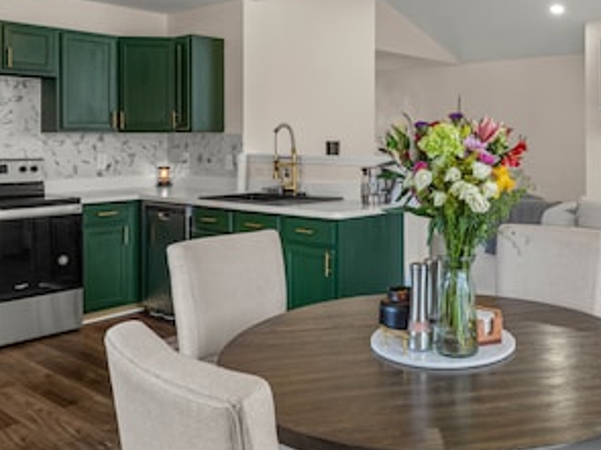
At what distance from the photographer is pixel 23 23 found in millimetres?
4707

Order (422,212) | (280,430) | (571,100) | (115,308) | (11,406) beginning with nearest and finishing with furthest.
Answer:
(280,430) → (422,212) → (11,406) → (115,308) → (571,100)

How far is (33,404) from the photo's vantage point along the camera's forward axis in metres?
3.44

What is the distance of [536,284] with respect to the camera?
2278 mm

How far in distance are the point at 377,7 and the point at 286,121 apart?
3.09 metres

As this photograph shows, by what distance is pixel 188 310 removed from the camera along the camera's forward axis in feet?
7.05

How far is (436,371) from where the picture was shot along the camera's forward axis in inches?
58.9

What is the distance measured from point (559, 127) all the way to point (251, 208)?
16.8 ft

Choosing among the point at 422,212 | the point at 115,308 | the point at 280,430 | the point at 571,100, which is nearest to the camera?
the point at 280,430

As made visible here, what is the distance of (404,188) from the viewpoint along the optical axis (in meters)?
1.55

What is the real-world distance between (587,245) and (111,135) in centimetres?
414

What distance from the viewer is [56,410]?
11.0ft

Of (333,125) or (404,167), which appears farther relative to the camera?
(333,125)

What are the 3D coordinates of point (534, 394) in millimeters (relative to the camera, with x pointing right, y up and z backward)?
(483, -345, -1336)

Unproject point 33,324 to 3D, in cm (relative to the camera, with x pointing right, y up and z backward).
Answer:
(-161, -58, -446)

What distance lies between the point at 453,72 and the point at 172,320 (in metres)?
5.60

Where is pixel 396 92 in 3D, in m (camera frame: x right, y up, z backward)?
(1.39, 1.92, -9.25)

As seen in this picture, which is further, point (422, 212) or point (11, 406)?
point (11, 406)

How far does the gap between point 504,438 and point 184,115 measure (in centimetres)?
419

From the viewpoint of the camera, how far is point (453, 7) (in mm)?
7347

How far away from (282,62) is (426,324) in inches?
157

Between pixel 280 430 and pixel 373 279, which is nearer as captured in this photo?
pixel 280 430

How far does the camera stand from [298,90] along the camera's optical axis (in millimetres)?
5356
